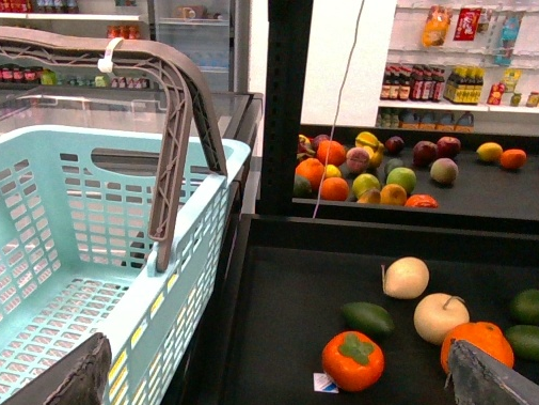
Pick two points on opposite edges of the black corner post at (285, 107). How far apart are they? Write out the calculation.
Real size ~ 7.3 cm
Endpoints: (265, 106), (301, 108)
Size in pixels = sqrt((301 - 265)**2 + (108 - 106)**2) = 36 px
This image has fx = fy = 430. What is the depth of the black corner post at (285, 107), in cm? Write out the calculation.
Depth = focal length * real size / size in pixels = 430 * 7.3 / 36 = 87.2 cm
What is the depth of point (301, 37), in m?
0.770
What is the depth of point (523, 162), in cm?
141.2
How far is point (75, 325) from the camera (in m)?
0.476
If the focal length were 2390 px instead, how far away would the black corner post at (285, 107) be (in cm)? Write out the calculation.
Depth = focal length * real size / size in pixels = 2390 * 7.3 / 36 = 484.6 cm
